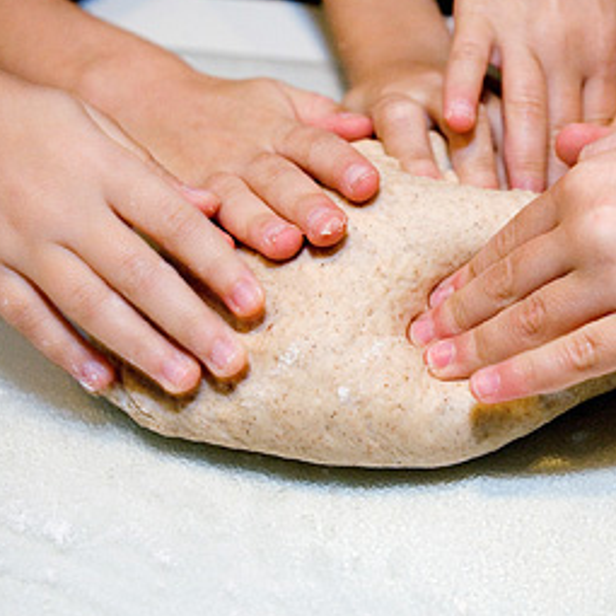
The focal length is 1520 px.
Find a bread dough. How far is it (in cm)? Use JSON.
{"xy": [358, 344], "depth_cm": 65.7}
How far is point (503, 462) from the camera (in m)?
0.679
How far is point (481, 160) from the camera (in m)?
0.738
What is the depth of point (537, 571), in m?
0.645
